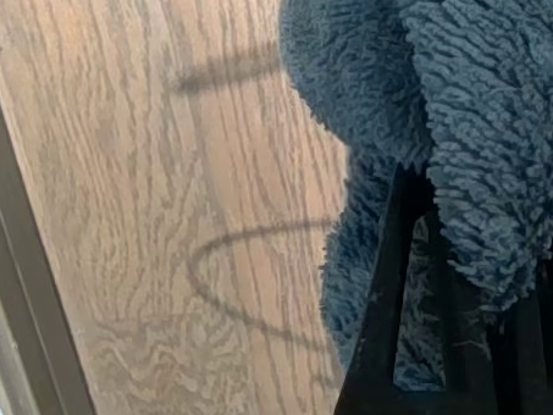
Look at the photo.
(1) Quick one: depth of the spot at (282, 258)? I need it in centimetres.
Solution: around 53.8 centimetres
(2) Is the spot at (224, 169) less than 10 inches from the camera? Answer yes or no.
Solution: no
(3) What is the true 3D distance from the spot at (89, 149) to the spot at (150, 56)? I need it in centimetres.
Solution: around 7.6 centimetres
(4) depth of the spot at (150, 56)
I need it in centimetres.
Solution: around 49.3 centimetres
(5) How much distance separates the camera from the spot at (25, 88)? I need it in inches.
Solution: around 20.2 inches
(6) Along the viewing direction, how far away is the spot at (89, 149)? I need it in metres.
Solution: around 0.525 metres
